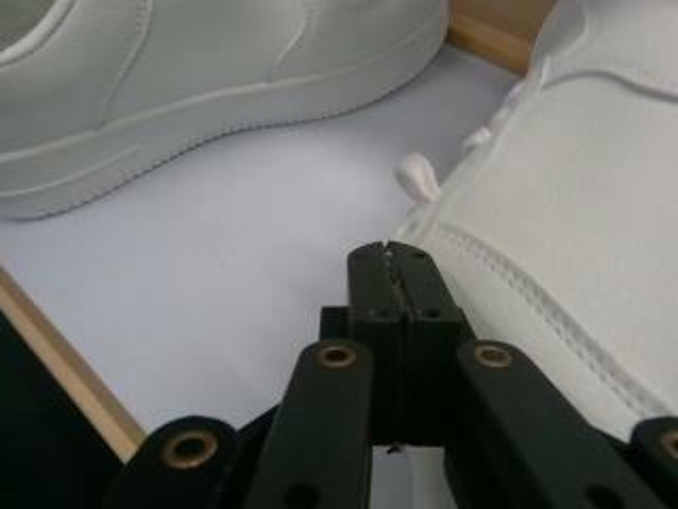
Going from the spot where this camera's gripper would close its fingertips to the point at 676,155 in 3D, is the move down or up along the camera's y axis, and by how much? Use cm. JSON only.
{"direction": "up", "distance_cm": 3.0}

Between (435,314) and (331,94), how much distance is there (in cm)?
19.2

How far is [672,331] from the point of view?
85 millimetres

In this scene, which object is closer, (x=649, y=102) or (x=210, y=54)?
(x=649, y=102)

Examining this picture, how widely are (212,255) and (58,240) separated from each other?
7.3 cm

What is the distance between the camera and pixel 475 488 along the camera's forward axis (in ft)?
0.206

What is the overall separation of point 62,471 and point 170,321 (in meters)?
0.061

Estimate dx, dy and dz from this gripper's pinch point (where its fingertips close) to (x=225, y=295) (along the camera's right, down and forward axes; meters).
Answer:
(-0.058, 0.011, 0.082)

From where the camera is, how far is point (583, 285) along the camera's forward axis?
3.67 inches

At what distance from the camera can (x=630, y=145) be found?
0.114 meters

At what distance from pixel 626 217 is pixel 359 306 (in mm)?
67

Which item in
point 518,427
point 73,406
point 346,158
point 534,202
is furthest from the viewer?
point 346,158

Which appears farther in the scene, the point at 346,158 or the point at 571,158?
the point at 346,158

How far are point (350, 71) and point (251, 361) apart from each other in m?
0.154

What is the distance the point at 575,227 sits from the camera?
10.4 centimetres

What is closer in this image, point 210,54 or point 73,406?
point 73,406

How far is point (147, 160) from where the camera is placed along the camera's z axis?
227mm

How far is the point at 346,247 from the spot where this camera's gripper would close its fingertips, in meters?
0.096

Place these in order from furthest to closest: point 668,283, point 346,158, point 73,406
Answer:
point 346,158, point 73,406, point 668,283

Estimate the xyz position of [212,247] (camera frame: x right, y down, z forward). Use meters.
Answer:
(-0.057, -0.003, 0.208)

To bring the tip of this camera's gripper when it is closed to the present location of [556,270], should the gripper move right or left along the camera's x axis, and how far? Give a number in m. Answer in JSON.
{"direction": "right", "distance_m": 0.035}

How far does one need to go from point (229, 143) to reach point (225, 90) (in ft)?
0.109

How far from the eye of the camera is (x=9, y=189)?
201 mm

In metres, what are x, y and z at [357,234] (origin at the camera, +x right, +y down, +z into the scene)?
(0.008, -0.009, 0.211)

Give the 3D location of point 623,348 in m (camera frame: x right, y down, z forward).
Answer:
(0.052, 0.017, 0.083)

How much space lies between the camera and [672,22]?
0.130 meters

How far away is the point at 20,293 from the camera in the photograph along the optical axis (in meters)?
0.195
